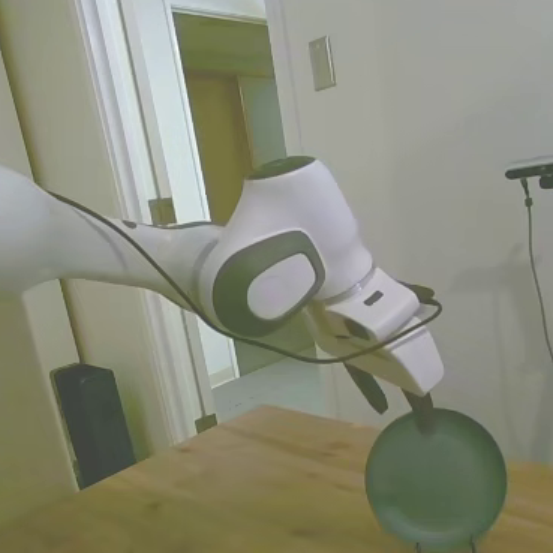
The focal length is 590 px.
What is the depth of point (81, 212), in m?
0.525
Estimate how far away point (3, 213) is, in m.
0.395
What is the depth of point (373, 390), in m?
0.745
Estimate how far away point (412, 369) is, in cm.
58.1
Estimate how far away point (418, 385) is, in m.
0.590
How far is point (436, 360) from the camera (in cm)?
59.6
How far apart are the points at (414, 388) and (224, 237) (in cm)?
23.9
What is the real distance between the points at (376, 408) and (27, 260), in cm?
45.1
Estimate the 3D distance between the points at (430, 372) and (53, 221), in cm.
36.2
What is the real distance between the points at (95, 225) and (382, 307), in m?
0.275
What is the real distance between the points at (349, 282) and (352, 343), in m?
0.098
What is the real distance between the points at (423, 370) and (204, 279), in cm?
22.9
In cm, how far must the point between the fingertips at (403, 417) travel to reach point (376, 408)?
4.1
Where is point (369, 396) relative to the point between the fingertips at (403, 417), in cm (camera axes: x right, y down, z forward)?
-4.2, -2.5, 1.3
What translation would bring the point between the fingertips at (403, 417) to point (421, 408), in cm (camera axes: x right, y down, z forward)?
1.4, -1.9, -6.7
